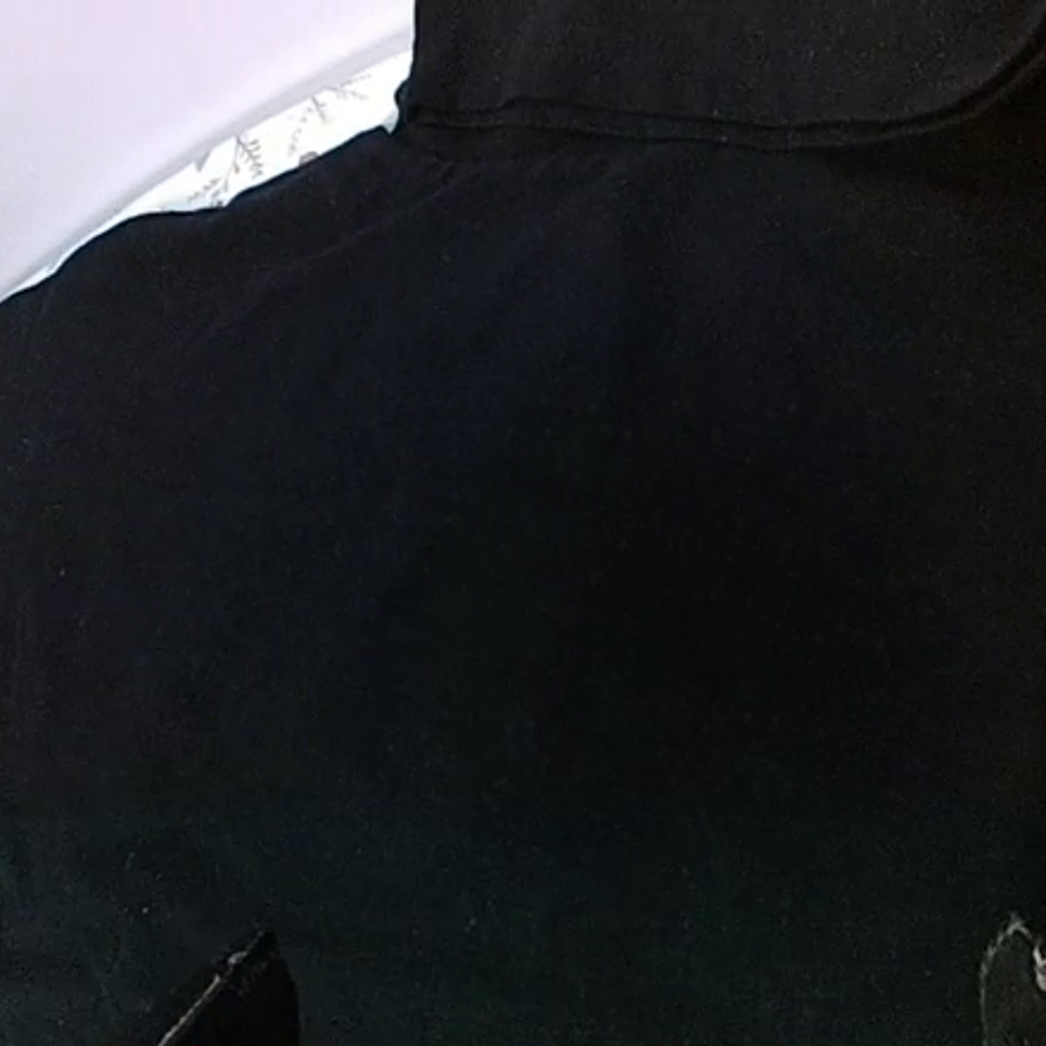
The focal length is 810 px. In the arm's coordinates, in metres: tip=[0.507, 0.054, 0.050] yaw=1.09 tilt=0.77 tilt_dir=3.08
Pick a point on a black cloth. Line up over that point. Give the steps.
Black cloth: at (622, 475)
Where the gripper would land: (717, 924)
Gap right in the picture ~ -0.016 m
Gap up in the picture ~ 0.082 m
Picture right, in the arm's axes = (cos(yaw), sin(yaw)) = (cos(1.09), sin(1.09)) = (0.462, 0.887)
Picture up, in the arm's axes = (-sin(yaw), cos(yaw)) = (-0.887, 0.462)
Move = gap right * picture right + gap up * picture up = -0.016 * (0.462, 0.887) + 0.082 * (-0.887, 0.462) = (-0.080, 0.024) m
Target = tip + move = (0.507, 0.054) + (-0.080, 0.024) = (0.427, 0.078) m
Length of the move = sqrt((-0.080)**2 + 0.024**2) = 0.084 m
Already lined up (within 0.02 m)? 0.084 >= 0.02, so no
